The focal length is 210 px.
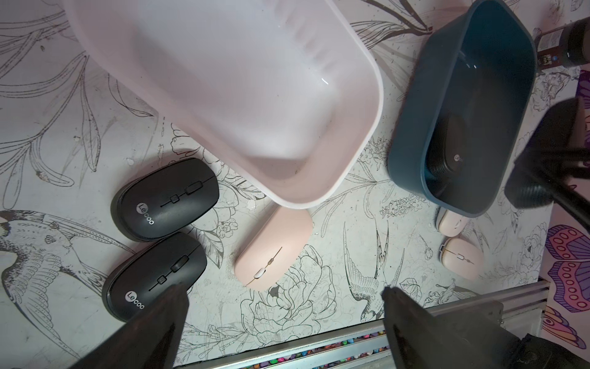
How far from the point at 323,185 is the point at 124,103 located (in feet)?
0.68

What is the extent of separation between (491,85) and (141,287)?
54.7 centimetres

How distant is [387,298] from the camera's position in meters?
0.09

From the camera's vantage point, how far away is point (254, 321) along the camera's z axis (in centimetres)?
26.7

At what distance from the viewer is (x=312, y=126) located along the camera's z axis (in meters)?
0.26

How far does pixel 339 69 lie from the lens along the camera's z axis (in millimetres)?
233

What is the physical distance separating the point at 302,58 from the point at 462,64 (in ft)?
0.91

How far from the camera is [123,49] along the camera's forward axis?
0.19m

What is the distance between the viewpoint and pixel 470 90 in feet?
1.13

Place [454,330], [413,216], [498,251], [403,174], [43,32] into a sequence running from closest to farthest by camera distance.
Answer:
[43,32]
[403,174]
[413,216]
[454,330]
[498,251]

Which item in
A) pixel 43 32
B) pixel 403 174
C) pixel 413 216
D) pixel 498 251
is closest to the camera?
pixel 43 32

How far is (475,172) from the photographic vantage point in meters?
0.33

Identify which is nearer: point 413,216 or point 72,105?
point 72,105

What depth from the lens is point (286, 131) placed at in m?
0.25

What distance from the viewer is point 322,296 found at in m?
0.30

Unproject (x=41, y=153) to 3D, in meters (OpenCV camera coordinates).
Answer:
(-0.215, -0.023, 0.182)

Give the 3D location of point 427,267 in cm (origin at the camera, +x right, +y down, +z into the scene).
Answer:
(25.0, 14.3, 36.4)

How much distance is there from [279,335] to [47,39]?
0.38 meters

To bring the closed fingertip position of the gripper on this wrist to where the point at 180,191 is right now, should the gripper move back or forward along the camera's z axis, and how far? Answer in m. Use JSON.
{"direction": "forward", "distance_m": 0.103}

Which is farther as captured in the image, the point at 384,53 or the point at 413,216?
the point at 413,216

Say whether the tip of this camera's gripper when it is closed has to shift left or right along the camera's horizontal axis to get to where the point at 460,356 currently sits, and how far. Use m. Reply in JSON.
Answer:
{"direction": "right", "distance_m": 0.048}

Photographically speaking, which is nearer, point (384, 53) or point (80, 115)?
point (80, 115)

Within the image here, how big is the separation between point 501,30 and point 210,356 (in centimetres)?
54.4

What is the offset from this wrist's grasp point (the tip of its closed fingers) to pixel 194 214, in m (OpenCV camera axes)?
(-0.092, -0.019, 0.112)

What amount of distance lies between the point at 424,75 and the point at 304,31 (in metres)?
0.18

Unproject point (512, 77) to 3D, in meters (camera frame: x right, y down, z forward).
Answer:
(0.345, -0.147, 0.314)

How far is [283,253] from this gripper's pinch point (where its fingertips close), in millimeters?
149
